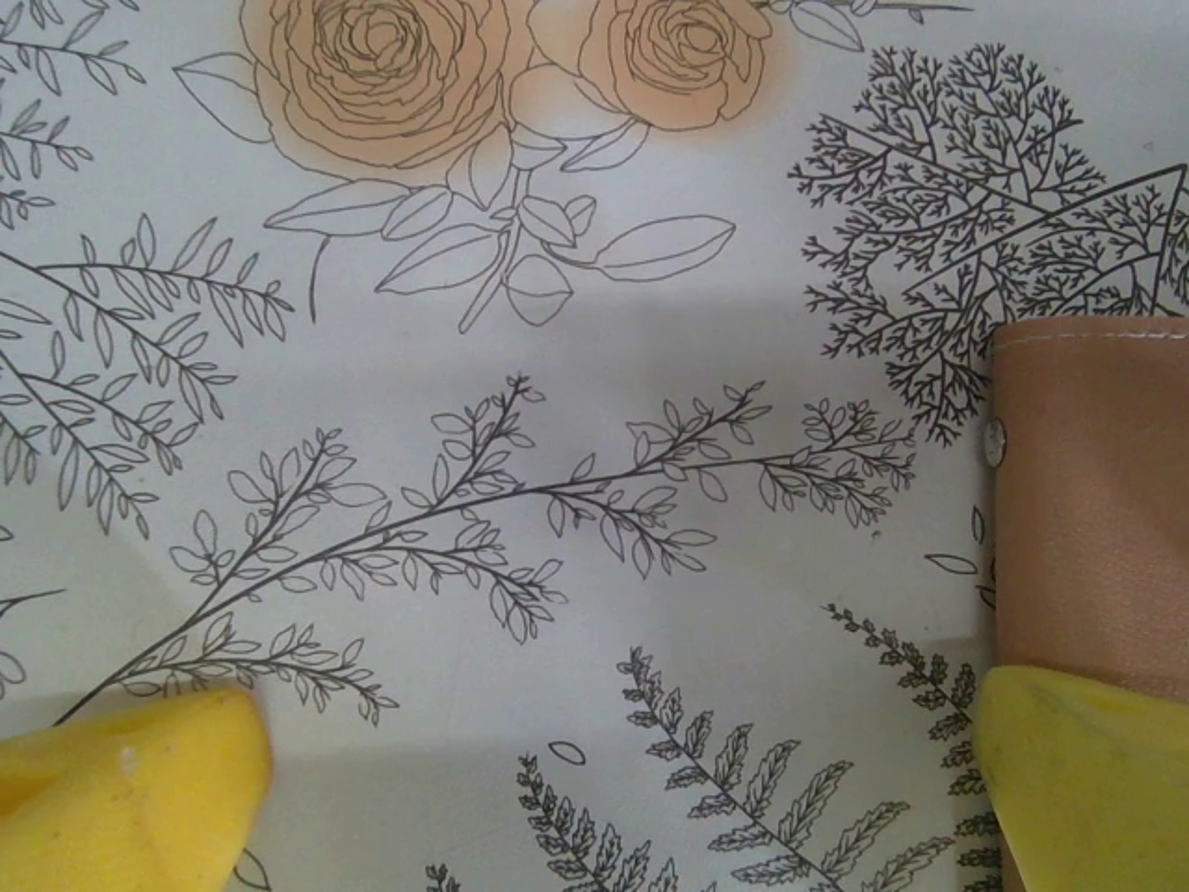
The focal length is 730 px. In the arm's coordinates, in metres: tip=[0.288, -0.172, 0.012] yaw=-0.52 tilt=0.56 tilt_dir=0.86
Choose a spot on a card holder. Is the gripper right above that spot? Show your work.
Card holder: pixel (1097, 502)
Going straight down, the gripper lands at: (611, 705)
Gap right in the picture ≈ 0.061 m
Gap up in the picture ≈ 0.026 m
Picture right, in the arm's axes = (cos(yaw), sin(yaw)) = (cos(-0.52), sin(-0.52)) = (0.868, -0.497)
Picture up, in the arm's axes = (-sin(yaw), cos(yaw)) = (0.497, 0.868)
Move = gap right × picture right + gap up × picture up = 0.061 × (0.868, -0.497) + 0.026 × (0.497, 0.868) = (0.066, -0.008) m
Target = tip + move = (0.288, -0.172) + (0.066, -0.008) = (0.354, -0.180) m
Length of the move = √(0.066² + (-0.008)²) = 0.066 m
Lined up (within 0.02 m)? 0.066 ≥ 0.02, so no
